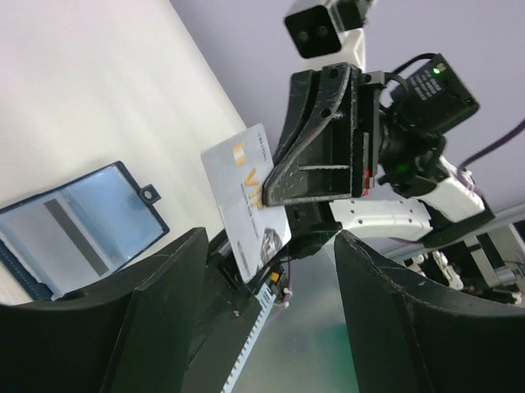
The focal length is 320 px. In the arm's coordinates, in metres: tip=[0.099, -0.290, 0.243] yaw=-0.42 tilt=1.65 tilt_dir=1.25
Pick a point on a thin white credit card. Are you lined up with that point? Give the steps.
Thin white credit card: pixel (238, 164)
Where the gripper would land if it went straight down: (41, 353)
Error right in the image ≈ -0.013 m (measured in the arm's xy plane; from this camera angle, the point appears right of the landing spot)
Error up in the image ≈ 0.052 m
Image right, in the arm's axes = (cos(yaw), sin(yaw)) = (cos(-0.42), sin(-0.42)) = (0.913, -0.408)
Image up, in the arm's axes = (-sin(yaw), cos(yaw)) = (0.408, 0.913)
Move = error right × image right + error up × image up = -0.013 × (0.913, -0.408) + 0.052 × (0.408, 0.913) = (0.009, 0.053) m
Target = tip + move = (0.099, -0.290) + (0.009, 0.053) = (0.108, -0.237) m
Distance to move = √(0.009² + 0.053²) = 0.054 m
Lined up (within 0.02 m)? 0.054 ≥ 0.02, so no
